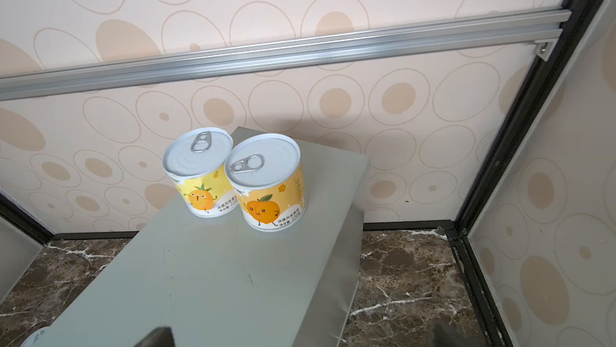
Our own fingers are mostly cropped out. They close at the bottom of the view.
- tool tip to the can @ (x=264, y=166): 0.178 m
